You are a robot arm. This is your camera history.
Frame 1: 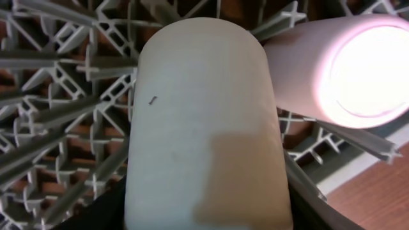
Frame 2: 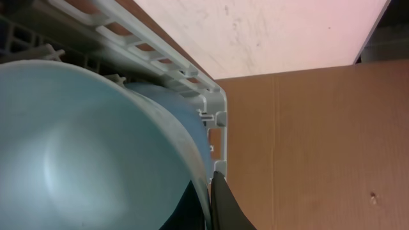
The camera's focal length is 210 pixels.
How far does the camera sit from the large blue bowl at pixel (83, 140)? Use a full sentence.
In camera coordinates, the large blue bowl at pixel (83, 140) has a depth of 12.6 centimeters.
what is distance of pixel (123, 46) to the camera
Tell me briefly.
From the lens, pixel (123, 46) is about 21.5 centimeters away.
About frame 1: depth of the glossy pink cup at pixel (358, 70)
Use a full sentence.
Relative to the camera, the glossy pink cup at pixel (358, 70) sits at a depth of 9.8 centimeters.
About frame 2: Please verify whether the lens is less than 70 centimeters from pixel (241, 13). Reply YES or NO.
YES
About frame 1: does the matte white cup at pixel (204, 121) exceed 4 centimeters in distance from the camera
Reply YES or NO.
YES
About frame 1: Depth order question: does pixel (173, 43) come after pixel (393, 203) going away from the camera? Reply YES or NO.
NO
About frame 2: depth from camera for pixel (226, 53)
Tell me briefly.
The camera is separated from pixel (226, 53) by 46.0 centimeters.
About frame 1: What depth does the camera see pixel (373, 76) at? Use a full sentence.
The estimated depth of pixel (373, 76) from the camera is 9.9 centimeters.
